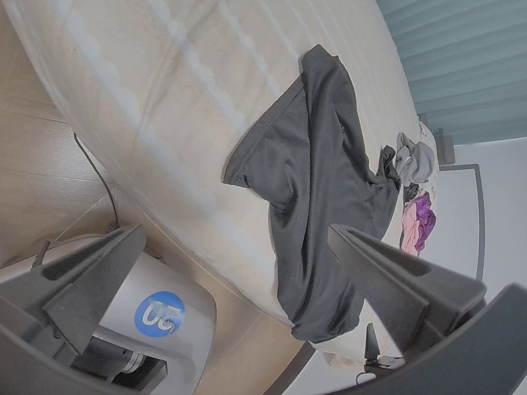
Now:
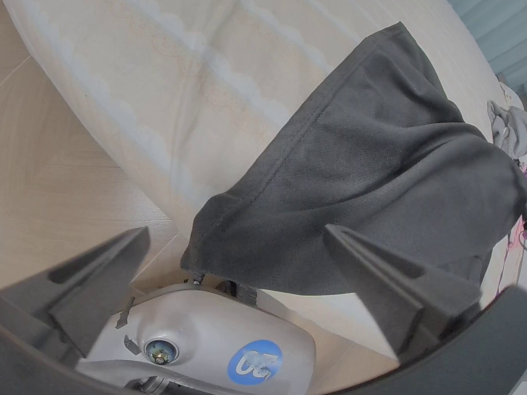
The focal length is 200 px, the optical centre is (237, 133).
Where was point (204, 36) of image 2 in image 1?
[183, 28]
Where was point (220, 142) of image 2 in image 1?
[180, 111]
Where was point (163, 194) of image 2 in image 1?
[128, 144]
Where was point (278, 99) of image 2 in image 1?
[227, 90]
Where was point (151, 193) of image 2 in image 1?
[116, 142]
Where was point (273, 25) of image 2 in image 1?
[237, 33]
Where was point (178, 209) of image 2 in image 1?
[138, 157]
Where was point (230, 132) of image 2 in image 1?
[188, 106]
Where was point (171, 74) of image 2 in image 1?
[153, 51]
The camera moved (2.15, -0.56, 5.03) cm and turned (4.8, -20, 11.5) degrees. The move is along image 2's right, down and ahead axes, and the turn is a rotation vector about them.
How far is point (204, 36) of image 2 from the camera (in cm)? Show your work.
Match in image 1: (183, 28)
Lens distortion: too large to triangulate
Depth ~ 14.7 cm
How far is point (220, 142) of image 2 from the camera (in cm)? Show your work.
Match in image 1: (180, 111)
Lens distortion: small
Without the rotation = (180, 111) rotated by (-4.8, 20, -11.5) degrees = (250, 133)
Parallax in x = 250 - 220 = 30 px
Pixels from centre = 250 - 237 = 13 px
Depth = (focal length * move right - pixels from centre * move ahead) / parallax = (200 * 2.15 - 13 * 5.03) / 30 = (430 - 65.39) / 30 = 364.61 / 30 = 12.2 cm
